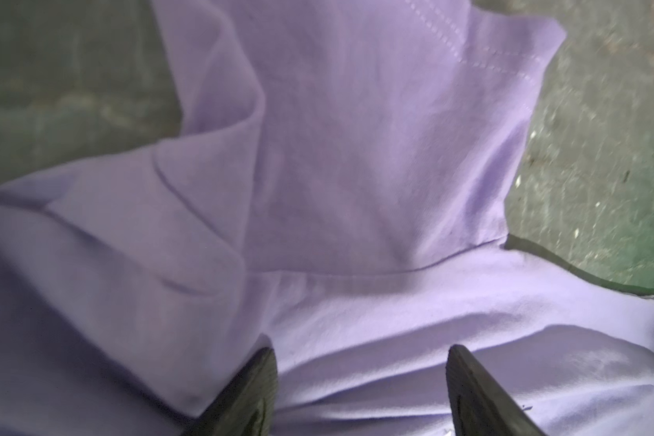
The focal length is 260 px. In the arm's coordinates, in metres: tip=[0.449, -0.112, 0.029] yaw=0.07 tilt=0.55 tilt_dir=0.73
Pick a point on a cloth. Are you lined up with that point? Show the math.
Cloth: at (303, 229)
Where the gripper would land: (342, 344)
Gap right in the image: about -0.015 m
Gap up in the image: about 0.046 m
Image right, in the arm's axes = (cos(yaw), sin(yaw)) = (cos(0.07), sin(0.07)) = (0.998, 0.070)
Image up, in the arm's axes = (-sin(yaw), cos(yaw)) = (-0.070, 0.998)
Move = gap right * image right + gap up * image up = -0.015 * (0.998, 0.070) + 0.046 * (-0.070, 0.998) = (-0.018, 0.045) m
Goal = tip + move = (0.449, -0.112) + (-0.018, 0.045) = (0.431, -0.067) m
Distance to move = sqrt((-0.018)^2 + 0.045^2) = 0.048 m
Lined up (within 0.02 m)? 0.048 >= 0.02, so no
